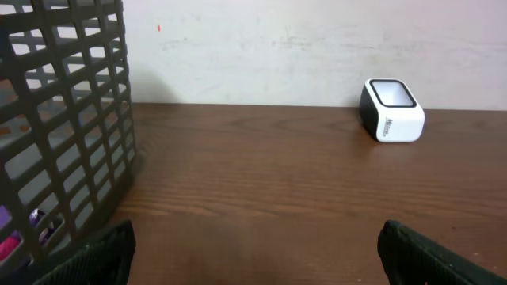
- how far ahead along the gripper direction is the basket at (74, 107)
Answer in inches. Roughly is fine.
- 5 in
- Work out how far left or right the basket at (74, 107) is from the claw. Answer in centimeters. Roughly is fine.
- 15 cm to the left
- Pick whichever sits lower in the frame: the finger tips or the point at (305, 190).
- the finger tips
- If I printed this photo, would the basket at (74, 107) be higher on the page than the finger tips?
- yes
